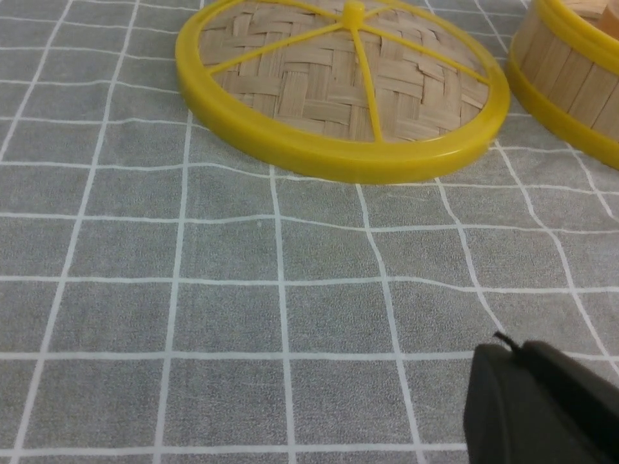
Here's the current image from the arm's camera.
Q1. How far is the surface at (442, 91) from where the picture was taken? Report lengths in inches.
A1. about 14.1 inches

Q2. What's the distance between the surface at (153, 187) and the surface at (118, 215)? Report lengths in inches.
A2. about 1.0 inches

Q3. Can you estimate how far the surface at (42, 153) is from the surface at (442, 91)? Report lengths in inches.
A3. about 9.1 inches

Q4. Please compute the straight-line distance between the surface at (440, 304) and the surface at (164, 402). Report lengths in inches.
A4. about 5.1 inches

Q5. How much deeper does the surface at (405, 30) sit in the image than the surface at (440, 304)? Report lengths in inches.
A5. about 4.9 inches

Q6. What distance separates the surface at (42, 153) from the camera? Report lengths in inches.
A6. about 11.9 inches

Q7. Which one is more in the foreground, the surface at (153, 187) or the surface at (164, 402)?
A7. the surface at (164, 402)

Q8. Estimate how far from the lens the surface at (118, 215) is. Report lengths in inches.
A8. about 10.9 inches

